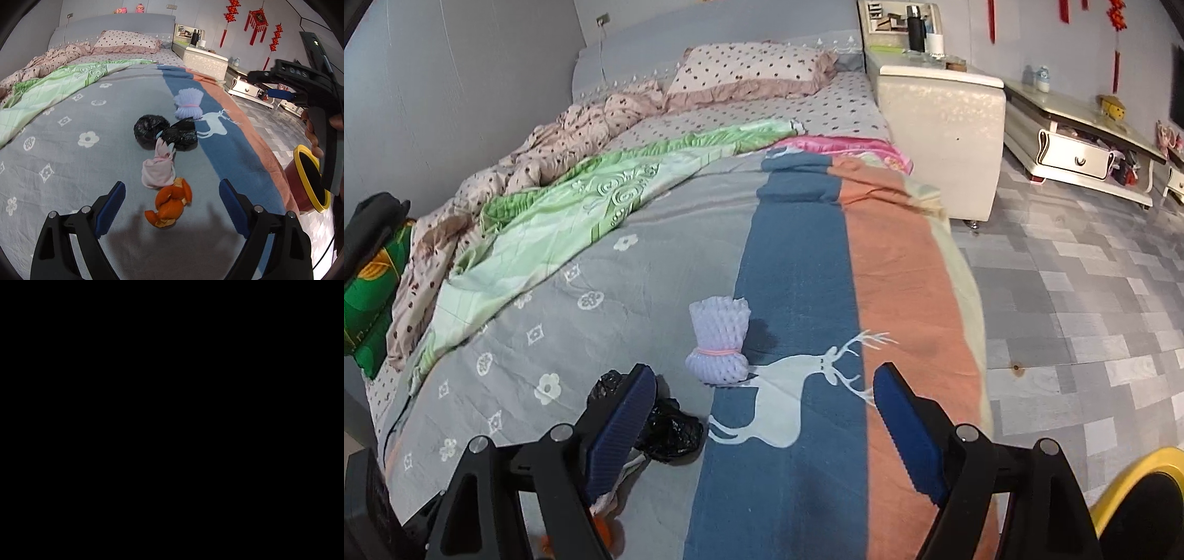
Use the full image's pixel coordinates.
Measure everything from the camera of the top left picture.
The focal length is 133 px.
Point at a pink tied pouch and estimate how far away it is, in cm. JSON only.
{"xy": [158, 172], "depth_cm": 17.1}
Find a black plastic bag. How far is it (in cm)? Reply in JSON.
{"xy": [165, 134], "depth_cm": 23.1}
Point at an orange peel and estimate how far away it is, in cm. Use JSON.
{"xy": [170, 205], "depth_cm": 14.4}
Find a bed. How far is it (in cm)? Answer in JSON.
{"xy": [64, 151], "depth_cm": 19.5}
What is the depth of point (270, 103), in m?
2.051
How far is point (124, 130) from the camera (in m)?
0.258
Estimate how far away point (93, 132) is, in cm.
23.9
